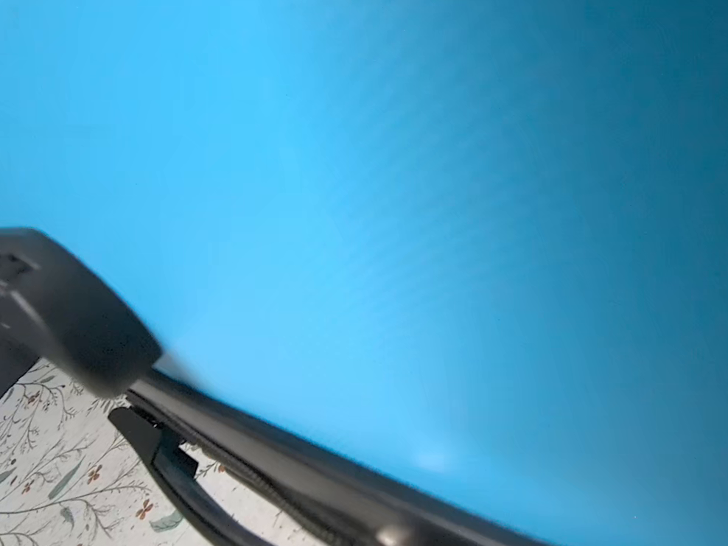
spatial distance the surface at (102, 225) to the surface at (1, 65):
2 cm
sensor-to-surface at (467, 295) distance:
5 cm
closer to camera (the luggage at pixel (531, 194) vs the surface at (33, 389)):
The luggage at pixel (531, 194)
